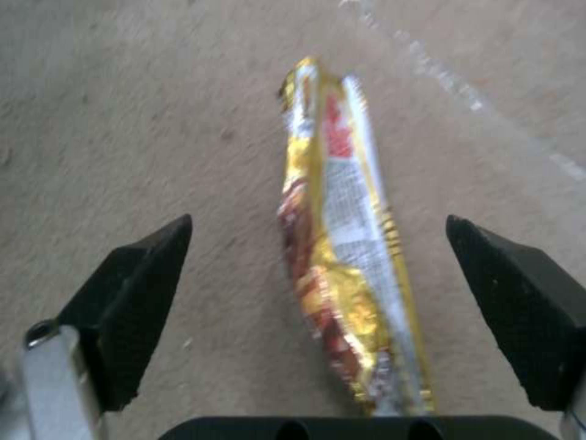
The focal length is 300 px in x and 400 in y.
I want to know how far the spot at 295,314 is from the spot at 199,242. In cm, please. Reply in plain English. The distance is about 7 centimetres.
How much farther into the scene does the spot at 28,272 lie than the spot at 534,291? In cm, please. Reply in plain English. Looks like 11 centimetres.
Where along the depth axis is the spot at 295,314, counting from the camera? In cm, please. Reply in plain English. 18 centimetres.
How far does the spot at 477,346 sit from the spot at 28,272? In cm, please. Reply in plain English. Looks like 28 centimetres.
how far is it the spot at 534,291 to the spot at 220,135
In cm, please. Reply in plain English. About 20 centimetres apart.
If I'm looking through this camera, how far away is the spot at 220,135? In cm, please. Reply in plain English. I'd estimate 23 centimetres.
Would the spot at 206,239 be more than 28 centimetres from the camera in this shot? no
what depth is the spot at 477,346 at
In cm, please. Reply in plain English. I'd say 18 centimetres.
